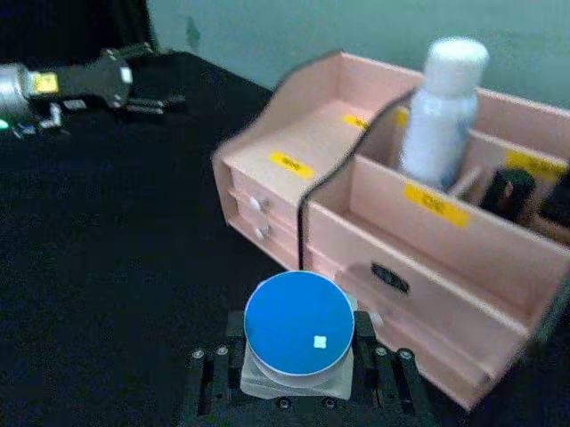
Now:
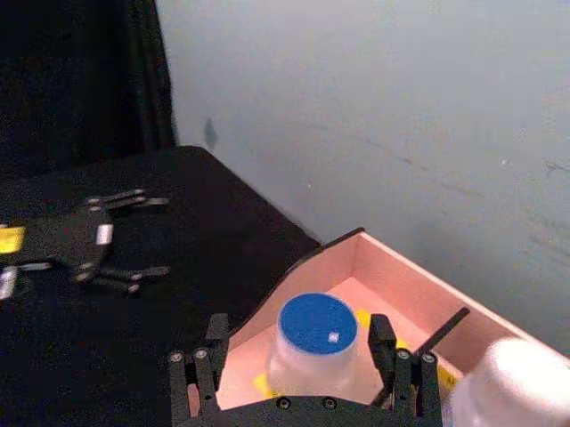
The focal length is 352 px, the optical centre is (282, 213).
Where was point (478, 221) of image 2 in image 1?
[438, 31]
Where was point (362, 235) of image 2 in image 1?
[342, 55]
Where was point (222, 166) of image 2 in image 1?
[208, 64]
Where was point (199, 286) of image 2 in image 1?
[208, 145]
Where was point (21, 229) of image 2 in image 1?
[54, 75]
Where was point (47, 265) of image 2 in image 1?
[81, 104]
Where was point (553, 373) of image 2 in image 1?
[474, 47]
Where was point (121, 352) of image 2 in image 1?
[153, 192]
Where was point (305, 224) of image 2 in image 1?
hidden
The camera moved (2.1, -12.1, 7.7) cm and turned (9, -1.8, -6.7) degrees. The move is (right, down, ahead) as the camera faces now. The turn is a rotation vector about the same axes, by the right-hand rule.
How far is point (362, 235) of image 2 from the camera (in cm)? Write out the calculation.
Same point in image 1: (342, 55)
Lens distortion: small
Corrected for the turn = (342, 55) rotated by (-9, 1.8, 6.7) degrees = (364, 125)
Disparity in y = 125 - 235 = -110 px
Pixels from centre = 125 - 213 = -88 px
Depth = (focal length * move down - pixels from centre * move ahead) / disparity = (352 * (-12.1) - (-88) * 7.7) / (-110) = (-4259.2 - (-677.6)) / (-110) = -3581.6 / (-110) = 32.6 cm
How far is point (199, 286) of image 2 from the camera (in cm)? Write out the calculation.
Same point in image 1: (208, 145)
Lens distortion: small
Corrected for the turn = (208, 145) rotated by (-9, 1.8, 6.7) degrees = (226, 194)
Disparity in y = 194 - 286 = -92 px
Pixels from centre = 194 - 213 = -19 px
Depth = (focal length * move down - pixels from centre * move ahead) / disparity = (352 * (-12.1) - (-19) * 7.7) / (-92) = (-4259.2 - (-146.3)) / (-92) = -4112.9 / (-92) = 44.7 cm
